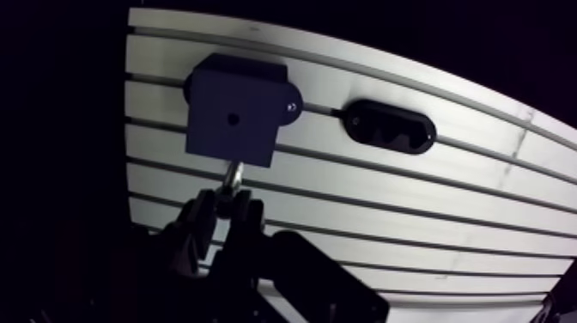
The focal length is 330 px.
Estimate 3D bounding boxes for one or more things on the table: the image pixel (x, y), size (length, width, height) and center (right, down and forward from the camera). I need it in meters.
1. black oval plastic part: [374, 124], [0.101, 0.040, 0.039], [0.105, -0.035, 0.317] m

